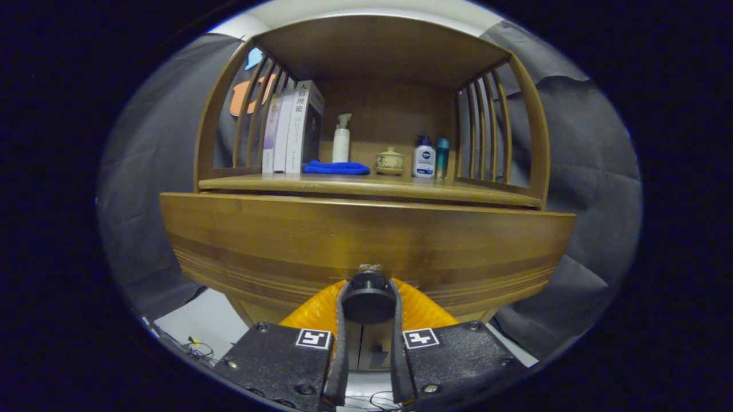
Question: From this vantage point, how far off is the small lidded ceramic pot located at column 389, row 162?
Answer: 18.3in.

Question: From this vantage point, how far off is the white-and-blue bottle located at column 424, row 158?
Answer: 19.5in.

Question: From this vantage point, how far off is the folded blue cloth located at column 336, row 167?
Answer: 15.5in.

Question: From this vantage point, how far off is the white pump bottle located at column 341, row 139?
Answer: 18.2in.

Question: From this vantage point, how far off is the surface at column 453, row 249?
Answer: 5.7in.

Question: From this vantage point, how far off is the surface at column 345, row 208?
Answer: 5.3in.

